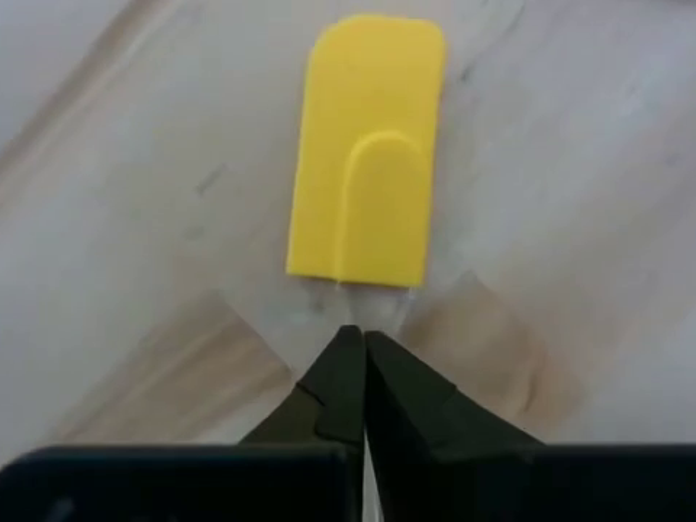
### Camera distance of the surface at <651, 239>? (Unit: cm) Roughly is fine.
11

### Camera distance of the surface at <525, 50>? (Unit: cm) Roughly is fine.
10

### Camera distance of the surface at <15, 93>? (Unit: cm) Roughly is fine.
10

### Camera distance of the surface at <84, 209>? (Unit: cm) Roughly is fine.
10

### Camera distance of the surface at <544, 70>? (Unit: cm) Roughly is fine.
10

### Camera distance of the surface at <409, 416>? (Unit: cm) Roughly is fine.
7

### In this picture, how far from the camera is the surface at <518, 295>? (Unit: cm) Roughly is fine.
10

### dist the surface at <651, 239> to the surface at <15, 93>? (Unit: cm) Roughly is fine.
14

